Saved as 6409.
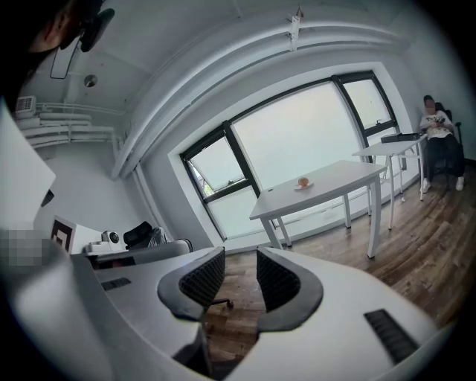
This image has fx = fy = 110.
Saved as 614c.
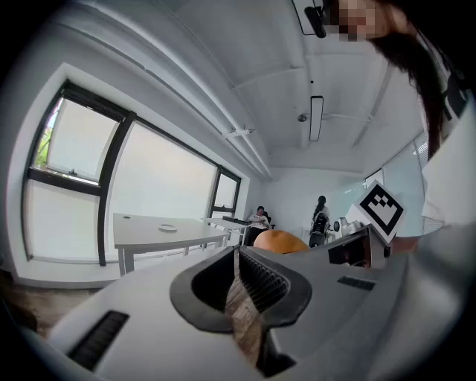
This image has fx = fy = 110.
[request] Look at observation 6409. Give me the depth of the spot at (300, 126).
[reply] about 1.21 metres
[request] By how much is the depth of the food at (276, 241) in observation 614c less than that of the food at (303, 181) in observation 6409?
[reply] 0.58 metres
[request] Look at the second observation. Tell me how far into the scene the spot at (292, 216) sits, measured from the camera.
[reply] about 2.99 metres
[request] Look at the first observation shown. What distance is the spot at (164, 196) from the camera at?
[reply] about 1.66 metres
